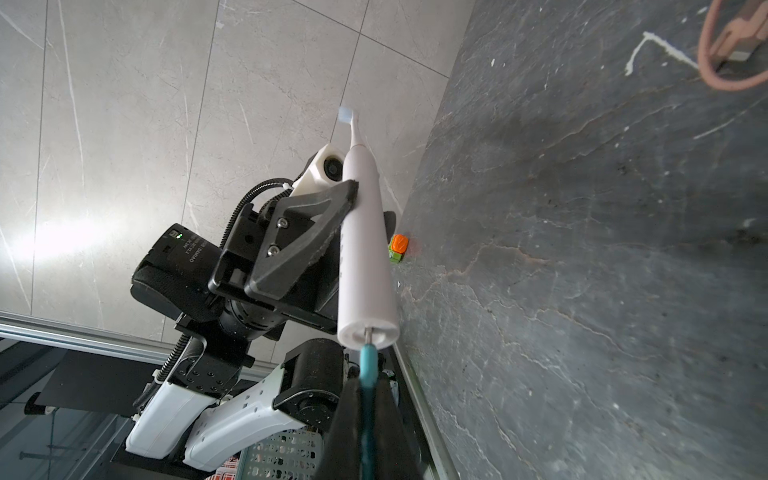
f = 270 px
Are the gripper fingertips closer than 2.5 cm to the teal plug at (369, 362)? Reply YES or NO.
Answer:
YES
